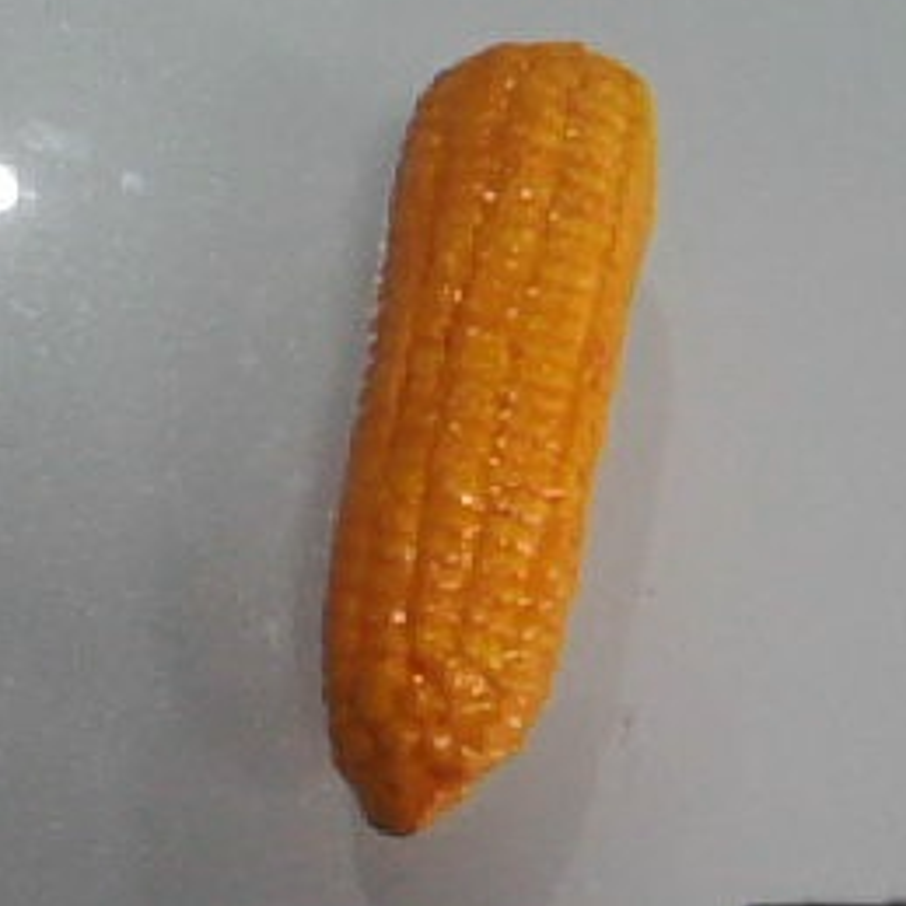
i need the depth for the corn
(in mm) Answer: 279
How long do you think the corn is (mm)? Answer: 132
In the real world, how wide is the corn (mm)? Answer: 38
